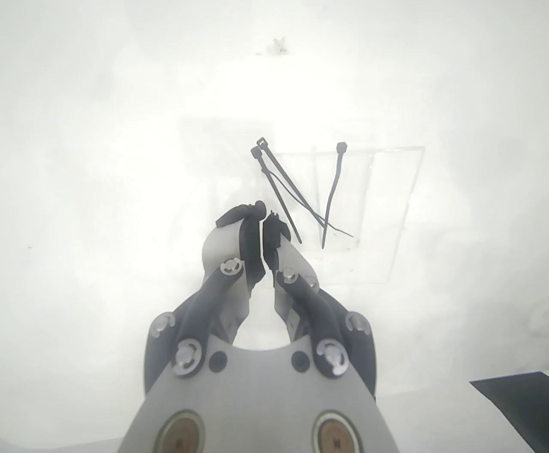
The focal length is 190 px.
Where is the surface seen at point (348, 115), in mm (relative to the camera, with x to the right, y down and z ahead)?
(60, -78, 136)

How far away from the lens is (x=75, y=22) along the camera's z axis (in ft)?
0.378

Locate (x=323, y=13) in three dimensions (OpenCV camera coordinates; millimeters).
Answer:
(36, -127, 115)

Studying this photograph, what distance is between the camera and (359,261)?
0.184m

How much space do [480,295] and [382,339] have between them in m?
0.110

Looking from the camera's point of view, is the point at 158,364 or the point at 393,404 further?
the point at 393,404

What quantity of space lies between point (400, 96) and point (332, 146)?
5.4 cm

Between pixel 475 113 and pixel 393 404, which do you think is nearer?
pixel 475 113

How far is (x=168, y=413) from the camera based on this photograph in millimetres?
46

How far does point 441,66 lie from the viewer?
12.6 centimetres

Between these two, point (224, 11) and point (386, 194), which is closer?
point (224, 11)

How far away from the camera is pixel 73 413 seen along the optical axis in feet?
0.908

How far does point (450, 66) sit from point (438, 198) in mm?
92

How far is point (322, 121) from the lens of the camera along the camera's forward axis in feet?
0.450

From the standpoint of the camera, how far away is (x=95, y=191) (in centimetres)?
15.4

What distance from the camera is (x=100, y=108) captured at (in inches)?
5.21

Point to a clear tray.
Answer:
[385, 214]

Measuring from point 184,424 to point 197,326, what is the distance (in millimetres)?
25
